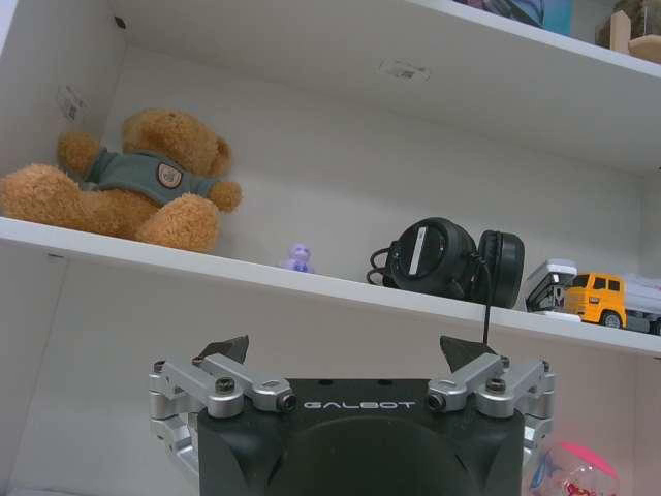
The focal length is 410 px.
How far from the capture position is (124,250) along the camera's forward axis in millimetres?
363

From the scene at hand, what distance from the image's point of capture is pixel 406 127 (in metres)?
0.70

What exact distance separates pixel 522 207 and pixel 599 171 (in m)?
0.19

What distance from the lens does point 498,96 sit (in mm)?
606

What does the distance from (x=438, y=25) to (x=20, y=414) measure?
720 mm

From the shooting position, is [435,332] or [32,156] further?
[435,332]

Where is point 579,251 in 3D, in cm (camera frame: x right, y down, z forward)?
(46.6, 0.1, 73.5)

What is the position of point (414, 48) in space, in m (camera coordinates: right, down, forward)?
(0.117, -0.268, 0.529)

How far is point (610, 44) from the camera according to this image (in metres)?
0.61

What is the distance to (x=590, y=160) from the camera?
2.476 feet

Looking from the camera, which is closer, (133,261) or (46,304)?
(133,261)

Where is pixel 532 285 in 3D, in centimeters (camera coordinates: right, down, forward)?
(29.4, 4.9, 57.1)

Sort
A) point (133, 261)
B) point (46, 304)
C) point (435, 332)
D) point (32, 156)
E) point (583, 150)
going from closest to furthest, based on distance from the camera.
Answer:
point (133, 261), point (32, 156), point (46, 304), point (435, 332), point (583, 150)

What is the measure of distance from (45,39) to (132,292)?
32.7 cm

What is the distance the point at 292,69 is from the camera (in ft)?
2.04

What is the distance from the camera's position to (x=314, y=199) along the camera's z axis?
652 mm

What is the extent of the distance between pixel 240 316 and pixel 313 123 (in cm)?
33.4

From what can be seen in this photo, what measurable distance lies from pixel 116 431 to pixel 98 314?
0.16 m

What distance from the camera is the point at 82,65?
508 mm

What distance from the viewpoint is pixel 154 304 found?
587 mm

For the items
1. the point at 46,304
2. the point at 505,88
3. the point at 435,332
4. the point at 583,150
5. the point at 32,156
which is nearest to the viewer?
the point at 32,156

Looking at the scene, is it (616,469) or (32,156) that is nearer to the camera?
(32,156)

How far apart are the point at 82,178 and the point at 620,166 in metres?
0.90
